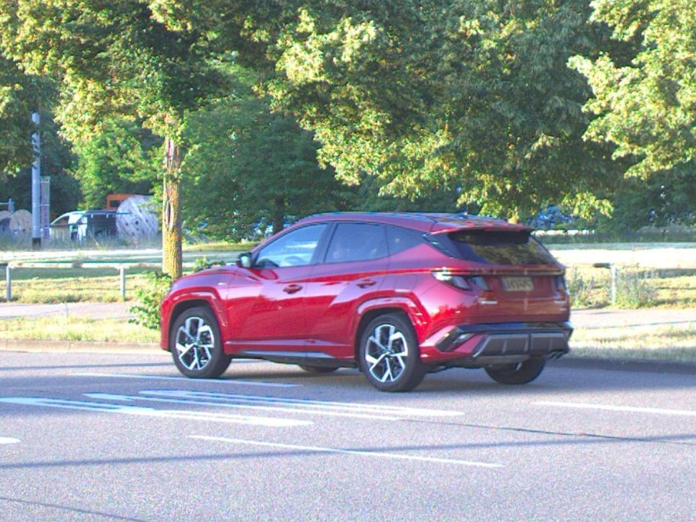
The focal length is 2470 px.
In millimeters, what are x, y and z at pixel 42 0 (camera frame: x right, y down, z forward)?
(-4221, -3567, 33987)

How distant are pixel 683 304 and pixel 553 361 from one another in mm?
14467

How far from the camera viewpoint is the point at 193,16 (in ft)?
104

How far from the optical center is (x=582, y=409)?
20.6m

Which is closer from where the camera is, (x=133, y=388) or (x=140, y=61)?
(x=133, y=388)

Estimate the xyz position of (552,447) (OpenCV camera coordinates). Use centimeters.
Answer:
(142, 128, 1710)

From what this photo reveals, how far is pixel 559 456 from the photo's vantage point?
16262mm

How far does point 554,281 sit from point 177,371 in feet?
16.6

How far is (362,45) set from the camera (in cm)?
3204

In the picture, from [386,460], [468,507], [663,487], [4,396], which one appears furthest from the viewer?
[4,396]

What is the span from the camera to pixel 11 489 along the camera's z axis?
13.9m

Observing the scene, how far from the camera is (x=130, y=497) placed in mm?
13611

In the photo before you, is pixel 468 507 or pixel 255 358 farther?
pixel 255 358

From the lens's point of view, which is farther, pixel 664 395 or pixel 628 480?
pixel 664 395

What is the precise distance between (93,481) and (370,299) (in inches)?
339

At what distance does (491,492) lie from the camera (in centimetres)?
1396

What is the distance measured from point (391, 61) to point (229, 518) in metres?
22.4

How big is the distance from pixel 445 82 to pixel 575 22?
193 inches

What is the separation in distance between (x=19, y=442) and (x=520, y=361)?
6.38 meters

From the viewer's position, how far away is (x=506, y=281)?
71.7ft

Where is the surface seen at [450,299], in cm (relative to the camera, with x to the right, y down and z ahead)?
(92, 34, 2206)

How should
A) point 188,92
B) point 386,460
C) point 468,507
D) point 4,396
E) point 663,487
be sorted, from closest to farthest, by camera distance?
point 468,507
point 663,487
point 386,460
point 4,396
point 188,92

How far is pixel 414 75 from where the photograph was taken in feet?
114
